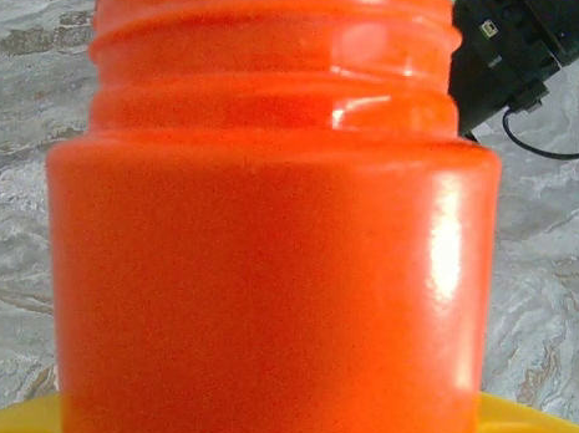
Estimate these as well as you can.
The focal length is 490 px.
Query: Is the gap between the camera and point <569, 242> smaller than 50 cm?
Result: yes
